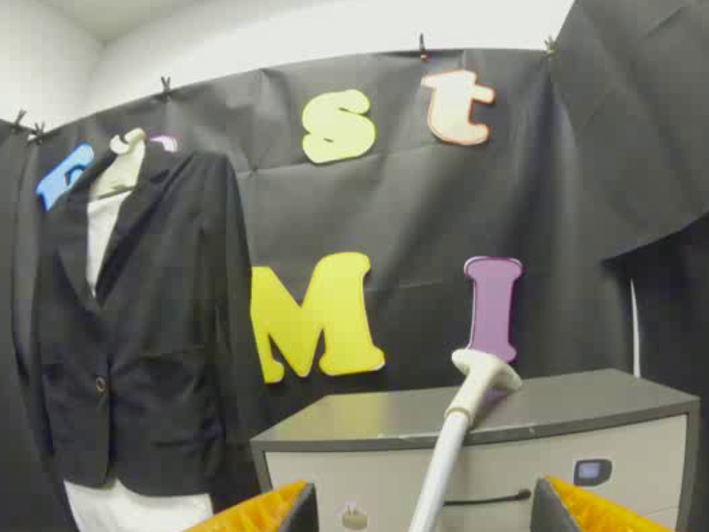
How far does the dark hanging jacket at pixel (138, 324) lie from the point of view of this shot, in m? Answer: I'd say 0.609 meters.
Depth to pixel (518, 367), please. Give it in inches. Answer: 39.5 inches or so.
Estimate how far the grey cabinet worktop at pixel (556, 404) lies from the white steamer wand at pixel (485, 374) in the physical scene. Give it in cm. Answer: About 10.6 centimeters.
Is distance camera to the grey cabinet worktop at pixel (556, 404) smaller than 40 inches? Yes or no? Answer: yes
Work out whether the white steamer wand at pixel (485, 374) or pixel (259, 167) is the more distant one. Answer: It would be pixel (259, 167).
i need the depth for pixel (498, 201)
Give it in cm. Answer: Somewhere near 104.0 centimeters.
